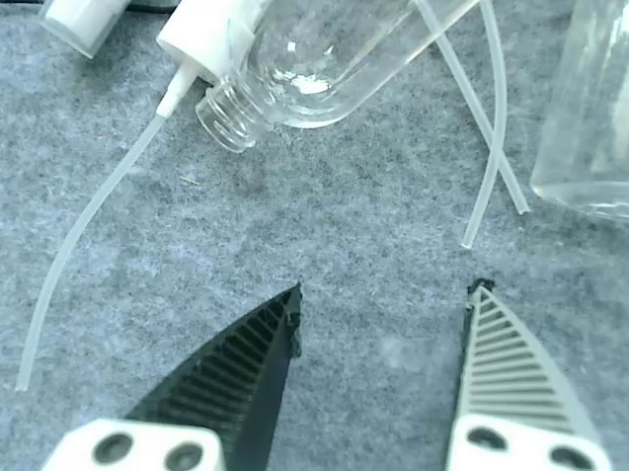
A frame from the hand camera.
(1) Is point (x=132, y=218) or point (x=271, y=363) the nearer one?
Solution: point (x=271, y=363)
(2) What's the distance from my viewpoint to point (x=333, y=430) (centimetres)?
Solution: 13.4
(3) distance from camera to point (x=273, y=152) (centimetres)?
Solution: 13.8
(4) Find the depth of point (x=272, y=51). (in centimetres)
Solution: 13.9
